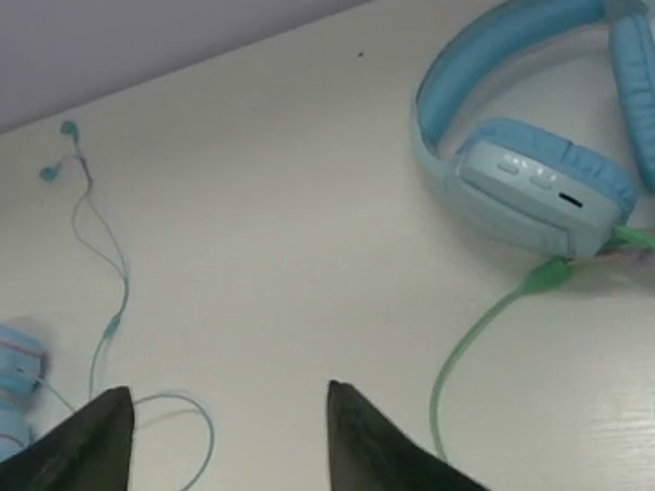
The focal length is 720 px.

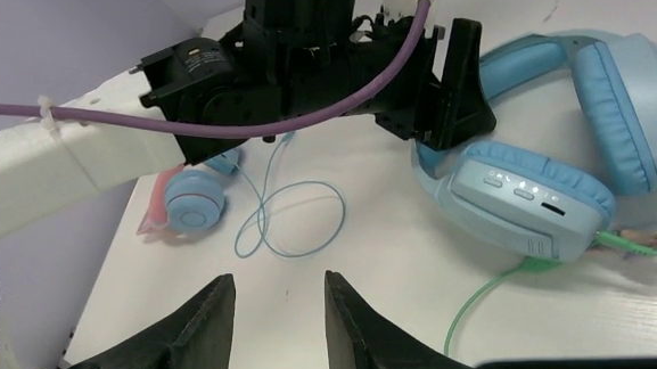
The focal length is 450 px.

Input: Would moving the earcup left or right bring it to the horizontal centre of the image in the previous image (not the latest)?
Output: left
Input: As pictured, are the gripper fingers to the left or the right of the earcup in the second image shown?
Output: right
